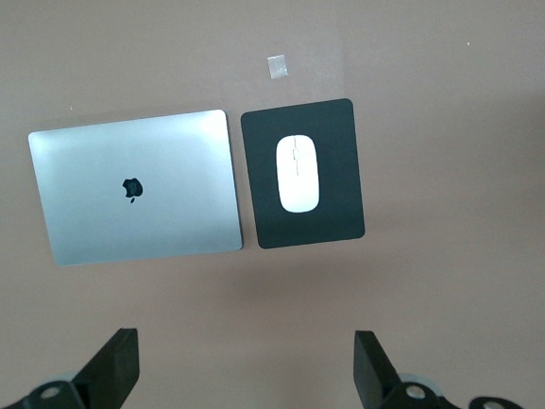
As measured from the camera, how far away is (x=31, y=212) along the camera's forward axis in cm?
57.8

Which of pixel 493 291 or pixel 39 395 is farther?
pixel 493 291

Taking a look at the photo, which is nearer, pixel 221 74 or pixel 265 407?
pixel 221 74

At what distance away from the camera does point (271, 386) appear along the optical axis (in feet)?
2.02

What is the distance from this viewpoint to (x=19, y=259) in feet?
1.95

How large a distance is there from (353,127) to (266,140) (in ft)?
0.42

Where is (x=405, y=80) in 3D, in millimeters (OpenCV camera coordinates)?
(189, -176, 516)

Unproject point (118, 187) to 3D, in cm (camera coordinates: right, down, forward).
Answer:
(-23.4, -2.6, 55.3)

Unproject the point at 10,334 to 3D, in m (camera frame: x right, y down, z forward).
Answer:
(-0.449, 0.223, 0.621)

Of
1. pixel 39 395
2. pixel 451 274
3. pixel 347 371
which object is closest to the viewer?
pixel 39 395

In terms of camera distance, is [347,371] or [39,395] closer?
[39,395]

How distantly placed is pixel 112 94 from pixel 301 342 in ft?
1.59

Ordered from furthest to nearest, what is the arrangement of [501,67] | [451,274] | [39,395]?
[451,274] → [501,67] → [39,395]

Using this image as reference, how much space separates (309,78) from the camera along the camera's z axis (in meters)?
0.52

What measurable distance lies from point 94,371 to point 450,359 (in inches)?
24.34

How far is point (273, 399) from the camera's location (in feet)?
2.04

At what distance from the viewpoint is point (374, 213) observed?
0.55m

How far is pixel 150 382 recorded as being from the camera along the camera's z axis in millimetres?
626

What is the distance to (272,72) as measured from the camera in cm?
52.1

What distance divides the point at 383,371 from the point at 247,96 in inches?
18.47

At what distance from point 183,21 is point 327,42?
206mm

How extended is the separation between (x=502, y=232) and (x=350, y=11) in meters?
0.39

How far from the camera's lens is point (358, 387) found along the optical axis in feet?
0.47
